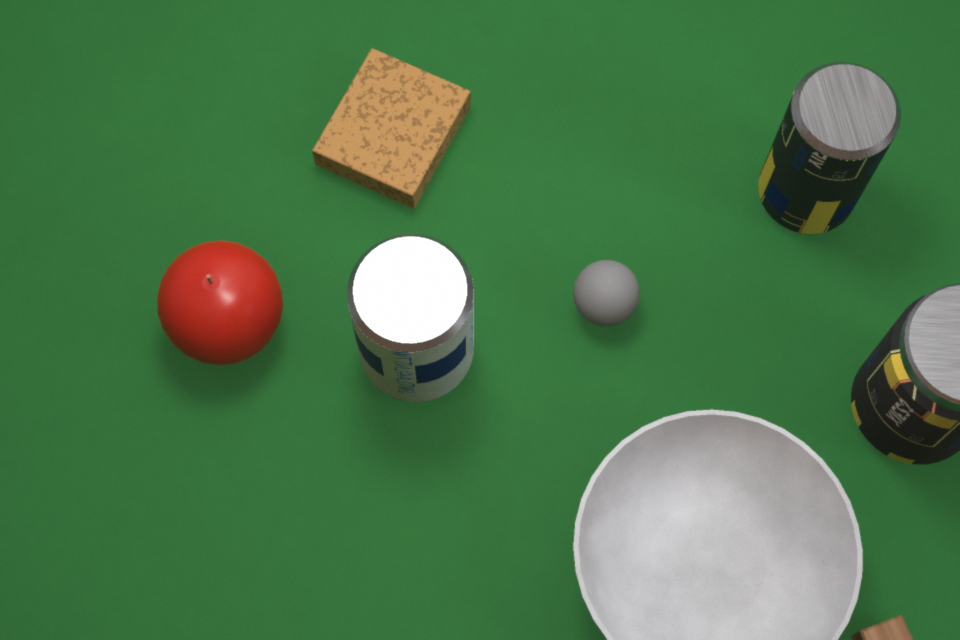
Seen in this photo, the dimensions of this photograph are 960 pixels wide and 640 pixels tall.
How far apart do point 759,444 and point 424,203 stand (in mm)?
275

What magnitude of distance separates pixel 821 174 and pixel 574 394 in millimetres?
207

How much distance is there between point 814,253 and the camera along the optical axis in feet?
3.314

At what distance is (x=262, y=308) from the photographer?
3.063ft

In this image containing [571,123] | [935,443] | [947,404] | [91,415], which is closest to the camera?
[947,404]

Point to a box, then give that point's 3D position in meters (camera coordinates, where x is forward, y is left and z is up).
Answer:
(392, 128), at (1.015, 0.059, 0.128)

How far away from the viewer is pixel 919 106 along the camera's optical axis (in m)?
1.047

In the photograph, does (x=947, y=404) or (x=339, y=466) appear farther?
(x=339, y=466)

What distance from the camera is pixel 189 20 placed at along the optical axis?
106.8cm

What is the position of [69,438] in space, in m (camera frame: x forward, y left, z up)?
(0.965, 0.261, -0.075)

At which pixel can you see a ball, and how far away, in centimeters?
[606,293], 95.6 centimeters

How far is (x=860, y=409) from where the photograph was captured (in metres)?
0.950

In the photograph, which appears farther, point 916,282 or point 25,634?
point 916,282

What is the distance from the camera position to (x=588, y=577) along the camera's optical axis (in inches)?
35.42

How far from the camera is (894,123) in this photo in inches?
35.72

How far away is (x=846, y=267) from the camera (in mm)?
1007

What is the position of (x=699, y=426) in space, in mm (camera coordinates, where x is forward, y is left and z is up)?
(931, -135, -65)

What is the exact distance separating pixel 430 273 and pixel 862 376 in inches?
11.03

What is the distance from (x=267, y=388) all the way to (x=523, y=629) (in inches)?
8.83
